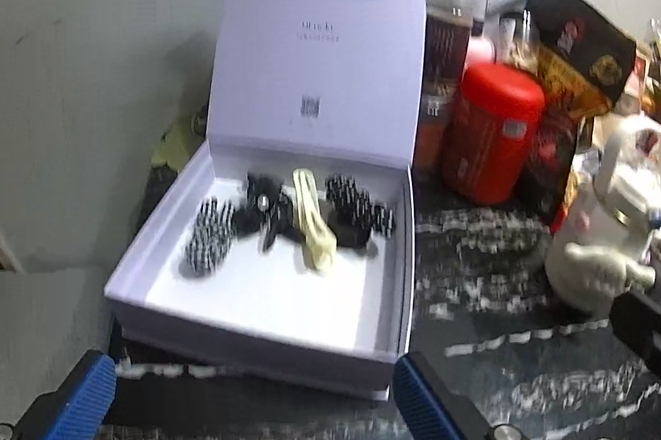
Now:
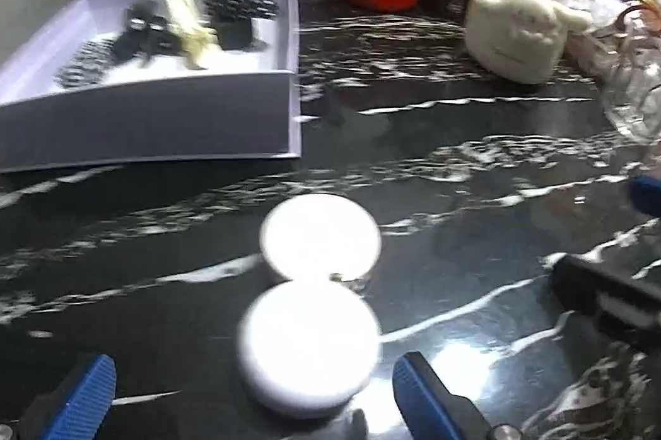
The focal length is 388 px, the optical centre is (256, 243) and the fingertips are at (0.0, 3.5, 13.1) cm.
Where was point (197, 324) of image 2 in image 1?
out of view
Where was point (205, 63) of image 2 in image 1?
[324, 269]
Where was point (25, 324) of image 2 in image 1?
out of view
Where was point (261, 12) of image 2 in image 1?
[380, 229]
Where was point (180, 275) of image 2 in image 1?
out of view
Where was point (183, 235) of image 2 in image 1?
out of view
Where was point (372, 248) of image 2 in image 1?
out of view
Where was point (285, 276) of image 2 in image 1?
out of view
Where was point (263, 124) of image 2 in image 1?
[370, 379]
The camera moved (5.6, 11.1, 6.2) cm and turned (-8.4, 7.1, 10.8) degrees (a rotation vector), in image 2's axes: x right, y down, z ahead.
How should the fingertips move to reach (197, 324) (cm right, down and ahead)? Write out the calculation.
Match in image 1: out of view, so can't triangulate
Depth: about 17.1 cm
Right of the camera: about -2.7 cm
Down from the camera: about 3.7 cm
From the fingertips = (right, down, depth) - fingertips = (-2.7, 3.7, 17.1) - (0.0, 3.5, 13.1) = (-2.7, 0.2, 4.0) cm
Between the fingers? no
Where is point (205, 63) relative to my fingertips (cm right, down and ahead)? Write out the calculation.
Match in image 1: (324, 269)
Lens distortion: too large to triangulate
Depth: about 29.6 cm
Right of the camera: about -4.2 cm
Down from the camera: about -15.0 cm
From the fingertips = (right, down, depth) - fingertips = (-4.2, -15.0, 29.6) - (0.0, 3.5, 13.1) = (-4.2, -18.5, 16.5) cm
Between the fingers? no
